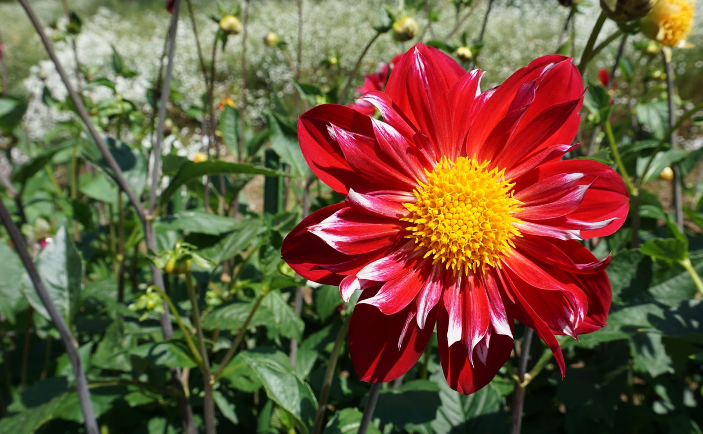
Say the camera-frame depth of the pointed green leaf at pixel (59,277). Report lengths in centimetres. 24.6
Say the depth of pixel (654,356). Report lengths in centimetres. 28.4
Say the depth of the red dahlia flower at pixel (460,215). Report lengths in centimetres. 19.3
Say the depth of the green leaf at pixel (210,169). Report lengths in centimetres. 23.8
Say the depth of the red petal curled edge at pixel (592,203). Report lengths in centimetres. 18.8
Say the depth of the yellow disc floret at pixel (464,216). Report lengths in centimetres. 19.3
